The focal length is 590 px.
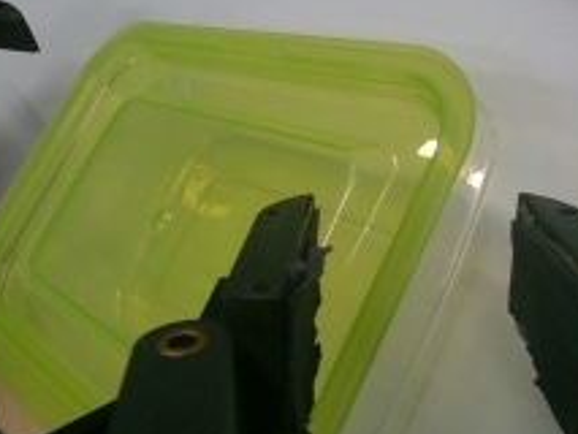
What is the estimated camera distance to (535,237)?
8.8cm

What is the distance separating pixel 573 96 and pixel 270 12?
14.1 cm

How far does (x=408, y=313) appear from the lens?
16.0cm

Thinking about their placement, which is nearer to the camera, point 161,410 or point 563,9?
point 161,410

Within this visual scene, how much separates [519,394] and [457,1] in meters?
0.13

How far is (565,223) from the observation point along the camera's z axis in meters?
0.09

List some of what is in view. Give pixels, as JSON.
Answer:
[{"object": "container", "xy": [185, 196]}]

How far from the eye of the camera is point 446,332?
15.0 centimetres

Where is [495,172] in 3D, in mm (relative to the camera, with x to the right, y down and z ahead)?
(58, -13, 159)

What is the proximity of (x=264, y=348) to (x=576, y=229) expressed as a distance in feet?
0.16

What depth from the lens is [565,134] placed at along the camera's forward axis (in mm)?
150

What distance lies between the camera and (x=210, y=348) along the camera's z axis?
0.07 meters

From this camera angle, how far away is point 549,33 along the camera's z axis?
165mm

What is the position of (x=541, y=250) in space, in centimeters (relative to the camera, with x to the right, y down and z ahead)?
(3.8, 0.5, 8.5)

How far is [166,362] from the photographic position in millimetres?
70
